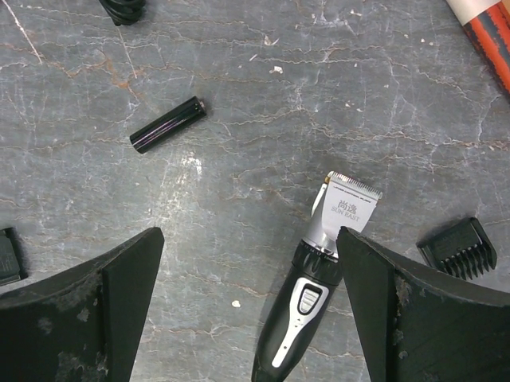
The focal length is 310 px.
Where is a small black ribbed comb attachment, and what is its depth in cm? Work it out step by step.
Location: (460, 251)
Endpoints: (446, 229), (472, 278)
Size in pixels = √((472 - 446)² + (278 - 229)²) = 55 px
True size ≈ 4.7 cm
Depth = focal length · true size / size in pixels = 310 · 4.7 / 55 = 26.5 cm
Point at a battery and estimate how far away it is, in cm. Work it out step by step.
Location: (190, 111)
Endpoints: (134, 146), (203, 103)
Size in pixels = √((203 - 134)² + (146 - 103)²) = 81 px
True size ≈ 6.7 cm
Depth = focal length · true size / size in pixels = 310 · 6.7 / 81 = 25.6 cm
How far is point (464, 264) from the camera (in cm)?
24.6
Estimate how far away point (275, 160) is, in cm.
26.3
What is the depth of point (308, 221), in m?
0.263
